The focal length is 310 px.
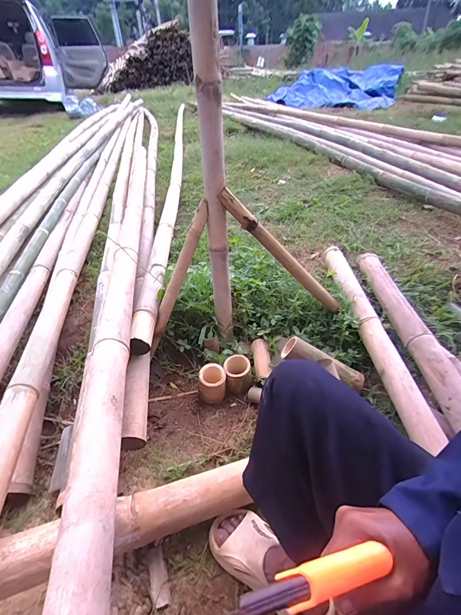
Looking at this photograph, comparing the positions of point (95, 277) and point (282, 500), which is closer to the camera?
point (282, 500)

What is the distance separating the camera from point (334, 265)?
1.264 metres

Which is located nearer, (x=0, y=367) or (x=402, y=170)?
(x=0, y=367)

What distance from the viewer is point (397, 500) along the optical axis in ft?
1.121

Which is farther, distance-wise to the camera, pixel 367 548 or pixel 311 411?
pixel 311 411

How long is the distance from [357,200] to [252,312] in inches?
41.93

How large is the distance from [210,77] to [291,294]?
2.270ft

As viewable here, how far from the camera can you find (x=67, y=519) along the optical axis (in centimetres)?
43.6

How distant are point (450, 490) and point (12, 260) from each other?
1503 millimetres

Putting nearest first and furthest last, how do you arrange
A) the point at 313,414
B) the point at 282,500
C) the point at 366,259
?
1. the point at 313,414
2. the point at 282,500
3. the point at 366,259

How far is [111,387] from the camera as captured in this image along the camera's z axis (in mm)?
612

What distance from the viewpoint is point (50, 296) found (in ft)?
3.563

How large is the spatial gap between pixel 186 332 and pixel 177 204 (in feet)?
3.050

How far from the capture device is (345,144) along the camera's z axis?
2276mm

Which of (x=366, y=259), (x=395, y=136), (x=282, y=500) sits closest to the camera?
(x=282, y=500)

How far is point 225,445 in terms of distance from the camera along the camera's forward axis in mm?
833

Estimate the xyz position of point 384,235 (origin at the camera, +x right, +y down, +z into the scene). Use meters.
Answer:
(0.707, -0.332, 1.427)

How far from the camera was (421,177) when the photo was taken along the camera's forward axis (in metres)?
1.678

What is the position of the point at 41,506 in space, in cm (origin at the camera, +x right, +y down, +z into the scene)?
(-45.4, 47.6, 75.0)

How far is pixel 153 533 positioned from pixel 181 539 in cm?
10.1

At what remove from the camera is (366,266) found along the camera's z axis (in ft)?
3.909

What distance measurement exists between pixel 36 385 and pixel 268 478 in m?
0.603

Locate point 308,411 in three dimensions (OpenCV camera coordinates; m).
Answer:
(0.120, 0.159, 0.474)
